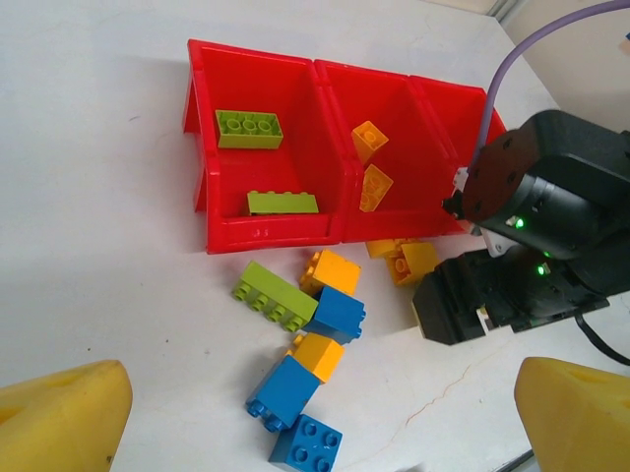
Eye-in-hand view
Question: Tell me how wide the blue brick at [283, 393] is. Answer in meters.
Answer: 0.046

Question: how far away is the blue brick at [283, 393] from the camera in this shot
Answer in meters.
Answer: 0.265

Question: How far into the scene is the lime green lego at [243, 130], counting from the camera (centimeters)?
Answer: 37.5

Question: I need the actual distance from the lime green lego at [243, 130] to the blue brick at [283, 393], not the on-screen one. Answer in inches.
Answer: 9.6

